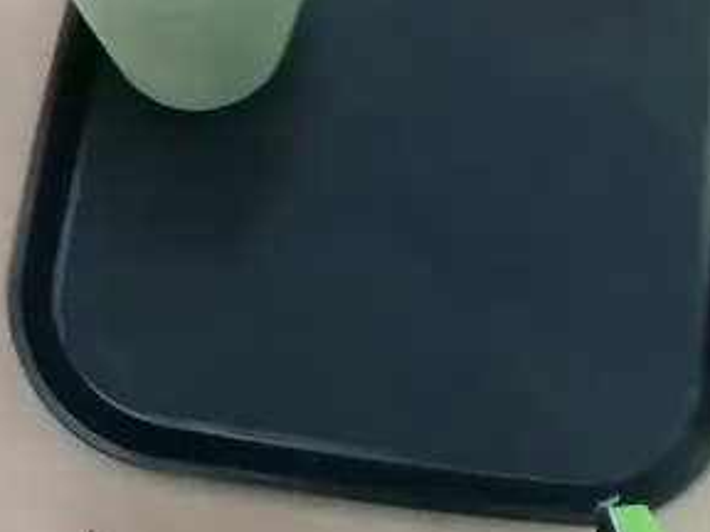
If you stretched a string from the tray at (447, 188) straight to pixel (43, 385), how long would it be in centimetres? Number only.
15.6
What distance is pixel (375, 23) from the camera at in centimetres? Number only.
32.1
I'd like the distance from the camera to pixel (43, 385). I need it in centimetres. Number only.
28.3
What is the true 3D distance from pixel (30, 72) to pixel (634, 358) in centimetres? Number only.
24.5
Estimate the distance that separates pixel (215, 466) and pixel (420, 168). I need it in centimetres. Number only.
12.6
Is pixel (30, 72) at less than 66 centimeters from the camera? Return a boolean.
true
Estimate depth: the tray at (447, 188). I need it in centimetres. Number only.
31.7
